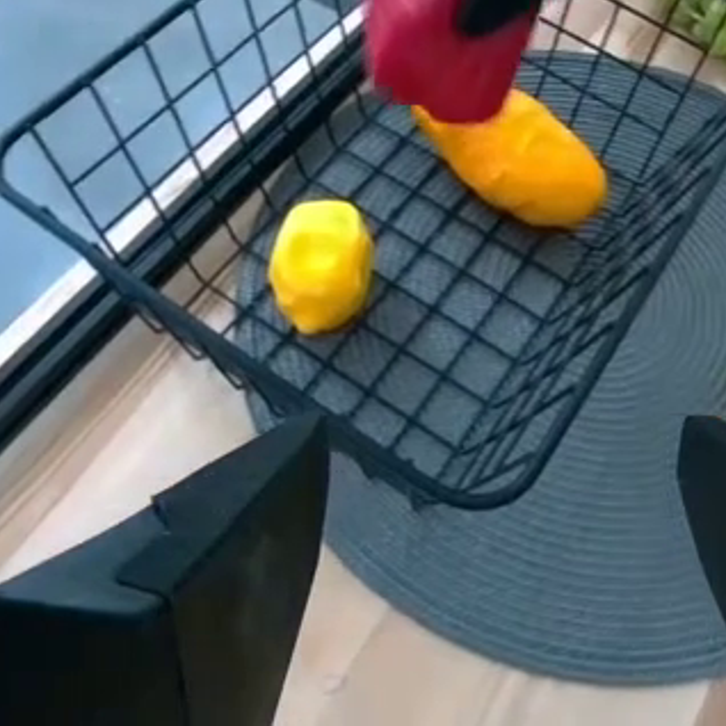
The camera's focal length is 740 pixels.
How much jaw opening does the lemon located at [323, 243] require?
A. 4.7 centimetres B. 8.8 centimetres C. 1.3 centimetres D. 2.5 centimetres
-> A
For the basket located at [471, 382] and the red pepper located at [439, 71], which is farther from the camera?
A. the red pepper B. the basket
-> B
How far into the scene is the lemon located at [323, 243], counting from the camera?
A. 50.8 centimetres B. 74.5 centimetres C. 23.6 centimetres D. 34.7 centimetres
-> D
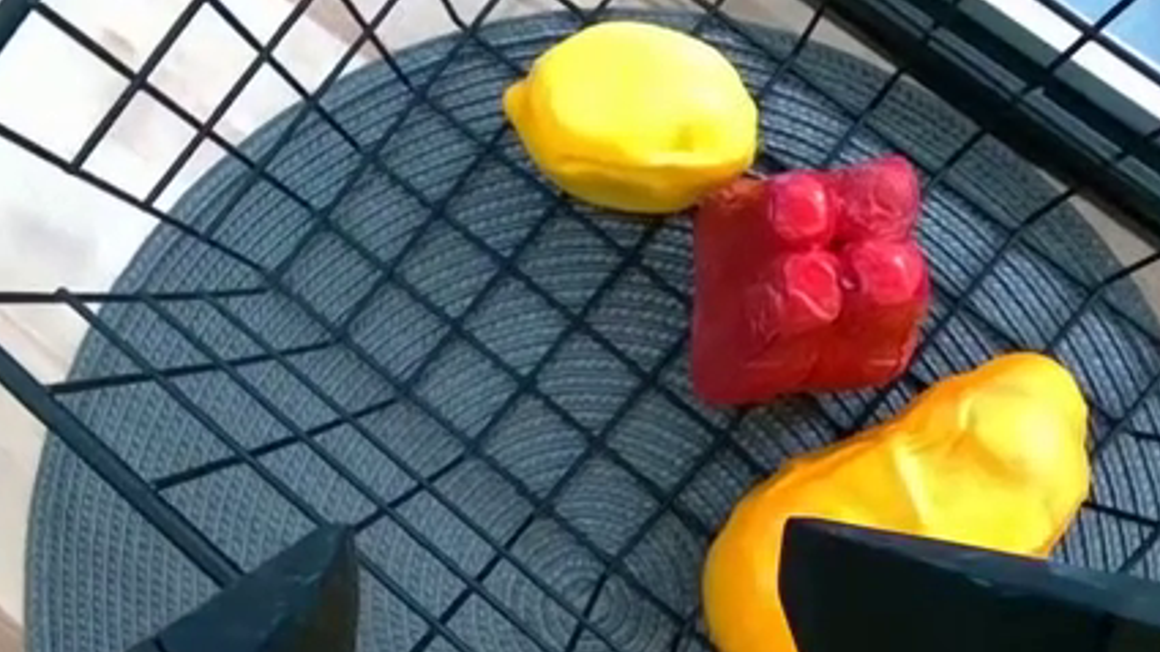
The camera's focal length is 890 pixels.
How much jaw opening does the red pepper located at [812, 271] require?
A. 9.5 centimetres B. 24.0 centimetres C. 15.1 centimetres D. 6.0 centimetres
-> D
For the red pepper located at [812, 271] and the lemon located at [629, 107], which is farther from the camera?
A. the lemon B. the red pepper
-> A
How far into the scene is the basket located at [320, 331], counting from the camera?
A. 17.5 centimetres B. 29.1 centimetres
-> B
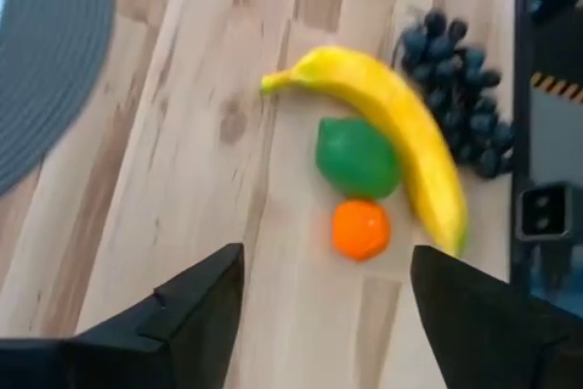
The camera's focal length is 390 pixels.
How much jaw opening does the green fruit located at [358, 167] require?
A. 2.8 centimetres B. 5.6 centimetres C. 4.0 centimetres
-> B
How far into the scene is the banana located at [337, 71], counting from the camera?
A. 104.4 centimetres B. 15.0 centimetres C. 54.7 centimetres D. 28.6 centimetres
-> D
